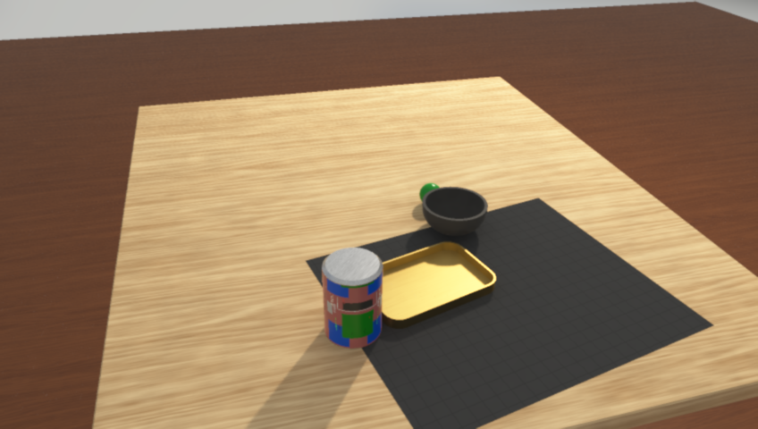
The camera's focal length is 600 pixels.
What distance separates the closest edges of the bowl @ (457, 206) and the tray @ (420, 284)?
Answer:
2 cm.
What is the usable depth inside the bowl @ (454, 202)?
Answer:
5 cm.
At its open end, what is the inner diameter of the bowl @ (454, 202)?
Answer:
10 cm.
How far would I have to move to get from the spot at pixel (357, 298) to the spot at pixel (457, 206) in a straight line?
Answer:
37 cm.
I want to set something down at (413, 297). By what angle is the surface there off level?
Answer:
0°.
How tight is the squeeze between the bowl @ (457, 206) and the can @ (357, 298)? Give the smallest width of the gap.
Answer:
20 cm.
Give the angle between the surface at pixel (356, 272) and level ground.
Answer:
0°.
